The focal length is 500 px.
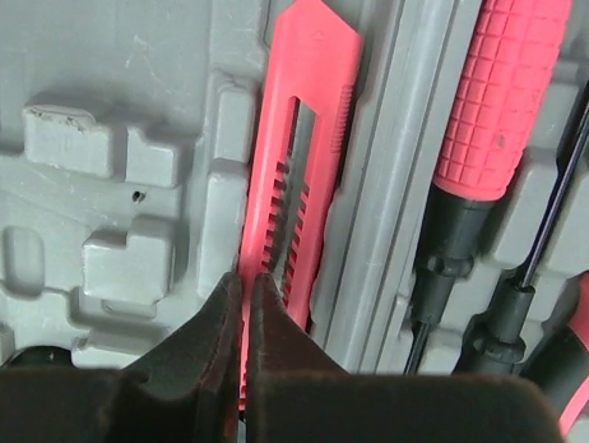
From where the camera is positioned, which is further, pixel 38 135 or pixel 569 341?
pixel 569 341

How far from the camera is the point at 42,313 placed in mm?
163

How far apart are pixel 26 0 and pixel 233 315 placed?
0.337 feet

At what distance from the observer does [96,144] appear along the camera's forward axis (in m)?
0.130

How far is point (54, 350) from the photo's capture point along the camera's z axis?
166mm

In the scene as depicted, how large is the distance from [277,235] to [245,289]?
0.018 metres

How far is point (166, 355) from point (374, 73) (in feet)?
0.271

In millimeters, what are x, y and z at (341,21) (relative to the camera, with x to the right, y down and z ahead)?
(11, -49, 121)

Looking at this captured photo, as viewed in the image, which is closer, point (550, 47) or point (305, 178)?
point (550, 47)

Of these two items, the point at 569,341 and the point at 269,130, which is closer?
the point at 269,130

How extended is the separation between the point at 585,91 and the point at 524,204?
0.103ft

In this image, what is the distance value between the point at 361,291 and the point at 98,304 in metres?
0.089

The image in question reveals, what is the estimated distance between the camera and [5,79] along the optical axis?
13.8 cm

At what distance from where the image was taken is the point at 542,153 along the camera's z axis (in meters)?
0.133

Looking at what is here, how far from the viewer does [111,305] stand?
16.6 cm

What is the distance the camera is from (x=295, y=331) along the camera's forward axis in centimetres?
9.9

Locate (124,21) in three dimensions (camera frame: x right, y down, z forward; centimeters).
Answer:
(-4.6, -5.4, 13.2)

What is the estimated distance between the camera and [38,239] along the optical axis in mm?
154

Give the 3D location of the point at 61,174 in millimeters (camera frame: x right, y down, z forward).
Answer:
(-69, -14, 143)

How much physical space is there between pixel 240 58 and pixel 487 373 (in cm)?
11.9

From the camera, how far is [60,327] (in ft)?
0.539
